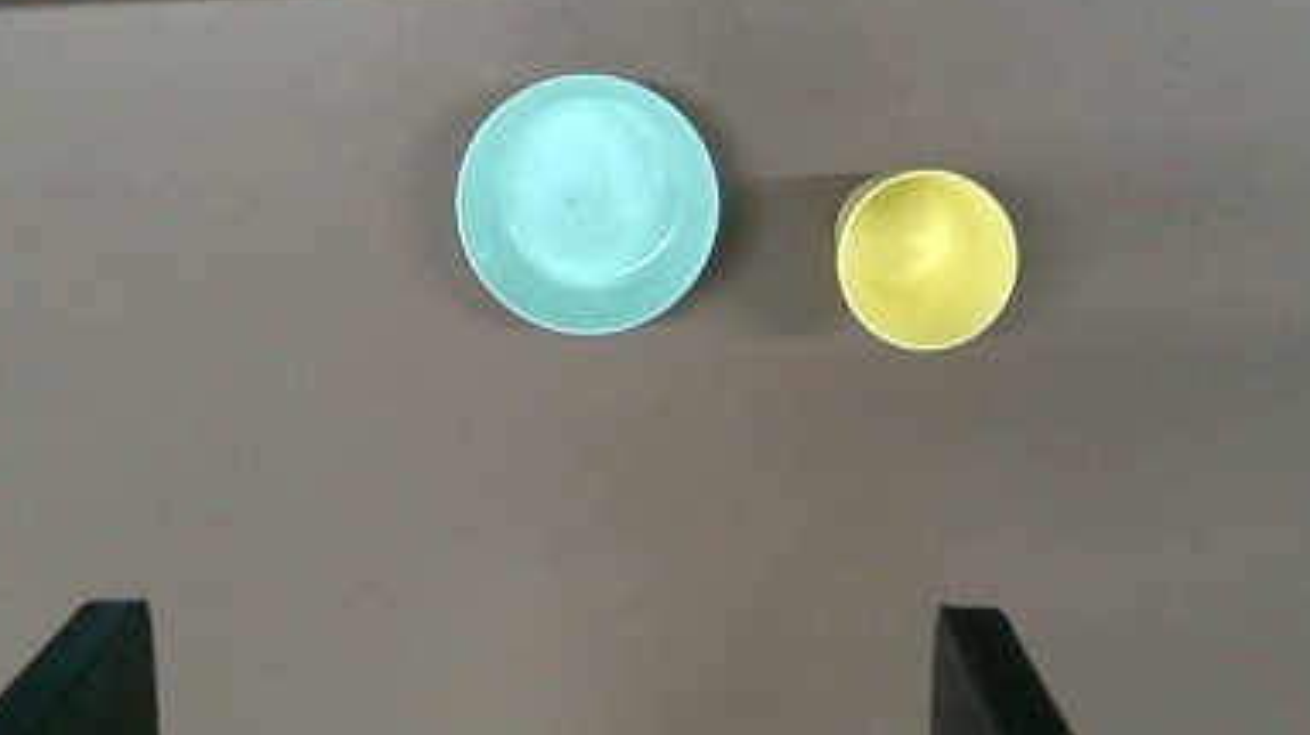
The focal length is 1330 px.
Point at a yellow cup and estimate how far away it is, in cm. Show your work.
Pixel: (925, 237)
Edge pixels: (836, 261), (1017, 261)
Size in pixels = 1017 - 836 = 181 px
Real size: about 7.9 cm
Depth = focal length * real size / size in pixels = 1330 * 7.9 / 181 = 58.0 cm
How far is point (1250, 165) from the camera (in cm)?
63.0
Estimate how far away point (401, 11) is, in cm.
63.5
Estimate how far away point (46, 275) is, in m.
0.656
